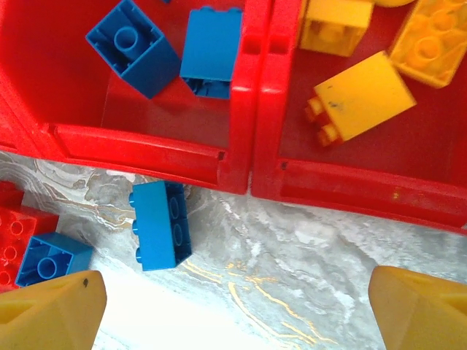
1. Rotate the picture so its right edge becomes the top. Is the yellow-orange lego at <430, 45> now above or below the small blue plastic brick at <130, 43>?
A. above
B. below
A. above
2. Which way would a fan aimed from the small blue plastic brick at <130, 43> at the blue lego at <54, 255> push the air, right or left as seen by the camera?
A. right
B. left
B. left
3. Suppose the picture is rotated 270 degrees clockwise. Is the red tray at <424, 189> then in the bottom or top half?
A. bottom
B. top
B. top
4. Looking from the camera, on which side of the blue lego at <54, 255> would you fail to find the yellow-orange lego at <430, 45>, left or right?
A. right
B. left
B. left
